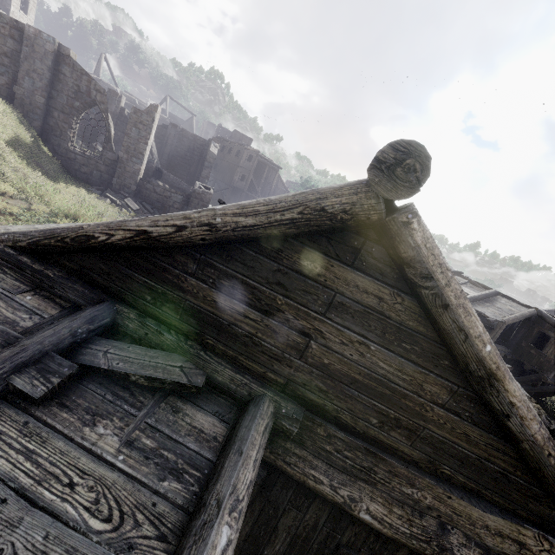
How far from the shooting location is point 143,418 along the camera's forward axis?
2637 mm

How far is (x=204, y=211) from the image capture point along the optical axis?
2.85 metres

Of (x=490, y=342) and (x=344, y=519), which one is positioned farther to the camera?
(x=344, y=519)

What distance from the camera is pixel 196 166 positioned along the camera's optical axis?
28594 millimetres

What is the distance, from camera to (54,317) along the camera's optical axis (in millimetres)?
3215

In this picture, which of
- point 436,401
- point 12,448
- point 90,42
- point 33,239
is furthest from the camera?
point 90,42

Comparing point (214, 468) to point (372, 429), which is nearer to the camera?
point (214, 468)

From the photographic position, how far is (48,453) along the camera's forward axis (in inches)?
84.3

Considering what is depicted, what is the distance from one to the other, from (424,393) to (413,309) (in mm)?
932

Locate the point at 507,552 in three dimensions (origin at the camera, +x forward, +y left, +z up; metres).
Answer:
(2.91, -2.41, -2.89)

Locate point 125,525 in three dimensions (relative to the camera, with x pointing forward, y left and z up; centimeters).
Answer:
(196, 108, -176)

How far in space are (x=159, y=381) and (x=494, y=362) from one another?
3190 mm

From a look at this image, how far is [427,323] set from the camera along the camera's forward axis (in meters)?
2.66

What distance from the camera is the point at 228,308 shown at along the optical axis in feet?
10.4

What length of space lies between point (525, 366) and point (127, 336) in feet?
71.2

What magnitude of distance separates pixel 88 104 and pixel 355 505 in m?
21.8

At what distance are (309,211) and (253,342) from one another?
5.37 ft

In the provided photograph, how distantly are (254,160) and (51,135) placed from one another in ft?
87.2

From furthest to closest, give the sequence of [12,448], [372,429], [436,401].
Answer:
[372,429] > [436,401] > [12,448]

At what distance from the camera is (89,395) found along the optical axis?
2635 mm

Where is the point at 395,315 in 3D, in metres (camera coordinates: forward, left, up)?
(2.71, -1.16, -0.37)

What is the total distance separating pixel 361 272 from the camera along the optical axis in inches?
106

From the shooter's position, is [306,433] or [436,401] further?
[306,433]
